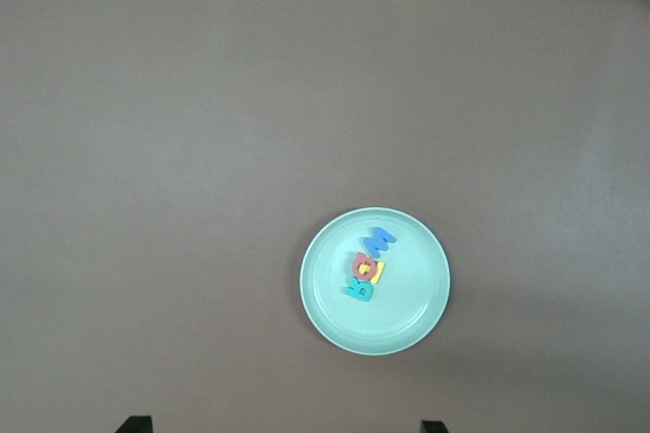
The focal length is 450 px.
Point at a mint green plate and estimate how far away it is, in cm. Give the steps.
Position in the image: (403, 308)
Opposite edges: (301, 281), (449, 281)
Size in pixels = 449 − 301 = 148 px
Physical size ≈ 19.8 cm
Distance from the camera = focal length × physical size ÷ size in pixels = 450 × 19.8 ÷ 148 = 60.2 cm
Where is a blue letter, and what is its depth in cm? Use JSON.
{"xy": [375, 244], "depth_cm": 61.5}
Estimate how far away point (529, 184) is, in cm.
60.6
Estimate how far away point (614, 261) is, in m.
0.612
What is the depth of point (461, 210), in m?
0.614
